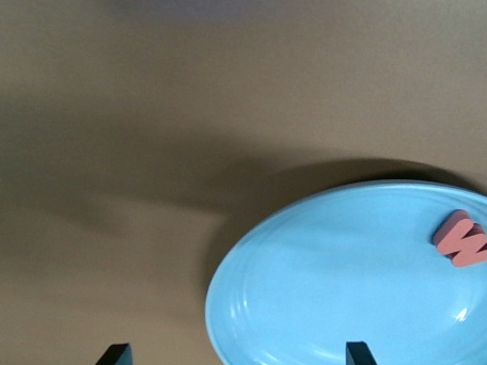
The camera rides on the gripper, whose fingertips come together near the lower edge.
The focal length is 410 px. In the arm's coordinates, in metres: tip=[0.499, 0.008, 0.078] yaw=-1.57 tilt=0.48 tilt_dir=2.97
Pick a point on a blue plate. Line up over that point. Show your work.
Blue plate: pixel (342, 267)
Going straight down, the gripper lands at: (255, 249)
Gap right in the image ≈ 0.048 m
Gap up in the image ≈ -0.022 m
Image right, in the arm's axes = (cos(yaw), sin(yaw)) = (cos(-1.57), sin(-1.57)) = (0.001, -1.000)
Image up, in the arm's axes = (-sin(yaw), cos(yaw)) = (1.000, 0.001)
Move = gap right * image right + gap up * image up = 0.048 * (0.001, -1.000) + (-0.022) * (1.000, 0.001) = (-0.022, -0.048) m
Goal = tip + move = (0.499, 0.008) + (-0.022, -0.048) = (0.477, -0.040) m
Length of the move = sqrt((-0.022)^2 + (-0.048)^2) = 0.053 m
Lined up already (within 0.02 m)? 0.053 >= 0.02, so no
